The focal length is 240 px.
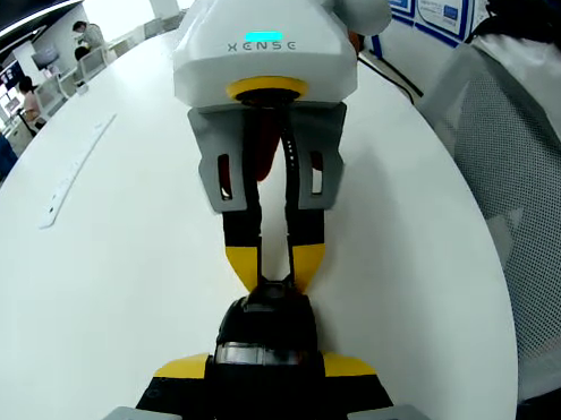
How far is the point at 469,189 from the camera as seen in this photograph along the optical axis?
0.743ft

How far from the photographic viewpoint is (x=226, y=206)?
0.456 ft

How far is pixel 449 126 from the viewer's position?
297 millimetres

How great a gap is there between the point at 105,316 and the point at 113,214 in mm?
123

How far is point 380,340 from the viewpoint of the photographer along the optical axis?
0.15m

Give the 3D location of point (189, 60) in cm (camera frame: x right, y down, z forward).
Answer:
(-2.7, -4.7, 6.0)

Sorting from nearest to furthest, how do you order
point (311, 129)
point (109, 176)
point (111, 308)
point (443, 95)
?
point (311, 129), point (111, 308), point (109, 176), point (443, 95)

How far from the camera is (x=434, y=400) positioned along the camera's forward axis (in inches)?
4.35

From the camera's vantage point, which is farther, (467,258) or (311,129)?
(467,258)

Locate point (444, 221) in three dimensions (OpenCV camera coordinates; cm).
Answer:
(16.6, 0.6, 20.3)

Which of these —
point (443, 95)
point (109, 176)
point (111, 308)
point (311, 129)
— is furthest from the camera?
point (443, 95)

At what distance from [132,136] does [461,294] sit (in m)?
0.49

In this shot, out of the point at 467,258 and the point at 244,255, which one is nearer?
the point at 244,255

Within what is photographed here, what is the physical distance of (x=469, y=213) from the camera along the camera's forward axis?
0.21 m

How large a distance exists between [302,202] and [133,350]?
18.1 centimetres

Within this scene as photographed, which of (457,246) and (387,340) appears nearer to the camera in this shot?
(387,340)

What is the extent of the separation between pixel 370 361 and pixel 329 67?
0.18 m

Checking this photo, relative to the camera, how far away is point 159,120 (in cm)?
35.2

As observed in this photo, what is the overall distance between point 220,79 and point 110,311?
217mm

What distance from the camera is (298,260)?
15.1 cm

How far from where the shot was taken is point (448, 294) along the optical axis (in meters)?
0.16

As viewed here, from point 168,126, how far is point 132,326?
294 mm

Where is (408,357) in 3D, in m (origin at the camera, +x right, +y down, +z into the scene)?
(0.097, 0.106, 0.136)
